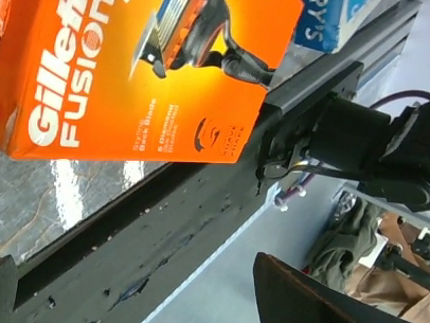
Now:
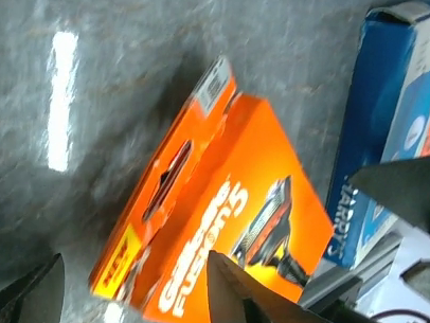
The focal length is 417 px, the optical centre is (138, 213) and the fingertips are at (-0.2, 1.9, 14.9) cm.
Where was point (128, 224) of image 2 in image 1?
out of view
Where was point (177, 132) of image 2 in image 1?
out of view
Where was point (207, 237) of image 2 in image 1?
[83, 41]
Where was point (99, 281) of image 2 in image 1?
out of view
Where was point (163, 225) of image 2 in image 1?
[2, 33]
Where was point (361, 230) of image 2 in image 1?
out of view
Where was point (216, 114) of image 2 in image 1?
out of view
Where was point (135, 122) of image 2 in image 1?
out of view
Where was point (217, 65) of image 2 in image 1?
out of view
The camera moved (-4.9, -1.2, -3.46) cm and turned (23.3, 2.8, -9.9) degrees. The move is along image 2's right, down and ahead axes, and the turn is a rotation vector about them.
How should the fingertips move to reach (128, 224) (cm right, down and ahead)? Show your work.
Match in image 1: out of view, so can't triangulate
Depth by eye ≈ 14.5 cm
Right of the camera = (x - centre x) * depth / focal length = (128 - 138) * 14.5 / 417 = -0.3 cm
Down from the camera = (y - centre y) * depth / focal length = (224 - 213) * 14.5 / 417 = 0.4 cm
Offset = (right, down, depth) - fingertips = (-0.3, 0.4, 14.5) - (-0.2, 1.9, 14.9) = (-0.1, -1.5, -0.4) cm
Between the fingers? maybe
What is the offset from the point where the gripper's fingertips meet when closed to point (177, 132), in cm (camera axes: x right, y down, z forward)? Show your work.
Match in image 1: out of view, so can't triangulate
Depth by eye ≈ 14.7 cm
Right of the camera = (x - centre x) * depth / focal length = (177 - 138) * 14.7 / 417 = 1.4 cm
Down from the camera = (y - centre y) * depth / focal length = (132 - 213) * 14.7 / 417 = -2.9 cm
Offset = (right, down, depth) - fingertips = (1.4, -2.9, 14.7) - (-0.2, 1.9, 14.9) = (1.6, -4.8, -0.2) cm
Between the fingers? no
